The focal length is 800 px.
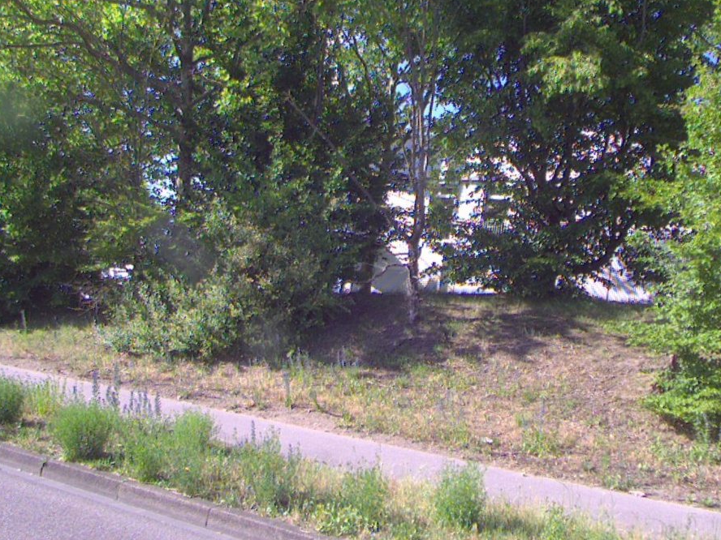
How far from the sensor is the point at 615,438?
991cm

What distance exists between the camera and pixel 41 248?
17238mm

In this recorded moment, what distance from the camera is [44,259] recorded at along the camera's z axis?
1647 centimetres

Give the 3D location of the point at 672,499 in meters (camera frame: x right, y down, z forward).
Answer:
(3.31, 2.35, 8.33)

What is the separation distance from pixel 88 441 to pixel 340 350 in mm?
6791

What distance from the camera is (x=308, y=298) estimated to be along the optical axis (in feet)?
48.4

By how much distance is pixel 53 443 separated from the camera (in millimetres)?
7815

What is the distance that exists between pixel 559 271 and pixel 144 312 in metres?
7.64

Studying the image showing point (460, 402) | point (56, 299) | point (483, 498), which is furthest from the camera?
point (56, 299)

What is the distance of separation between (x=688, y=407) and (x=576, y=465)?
172 cm

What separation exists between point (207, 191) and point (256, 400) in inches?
242

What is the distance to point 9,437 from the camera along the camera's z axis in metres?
7.79

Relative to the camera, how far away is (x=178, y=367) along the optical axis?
44.8 ft

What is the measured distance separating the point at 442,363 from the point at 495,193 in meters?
3.34

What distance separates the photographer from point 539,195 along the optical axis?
1696 centimetres

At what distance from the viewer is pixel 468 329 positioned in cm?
1400

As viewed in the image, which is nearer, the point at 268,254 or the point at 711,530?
the point at 711,530

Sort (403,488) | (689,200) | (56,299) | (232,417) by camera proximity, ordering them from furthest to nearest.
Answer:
(56,299) → (689,200) → (232,417) → (403,488)

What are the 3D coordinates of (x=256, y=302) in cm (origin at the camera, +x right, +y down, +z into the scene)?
(-176, 55, 1349)

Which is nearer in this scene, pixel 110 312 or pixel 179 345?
pixel 179 345

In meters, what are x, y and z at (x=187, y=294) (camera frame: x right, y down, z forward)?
(-3.15, 0.45, 14.61)

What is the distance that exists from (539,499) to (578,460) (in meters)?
2.04

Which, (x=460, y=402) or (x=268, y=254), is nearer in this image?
(x=460, y=402)
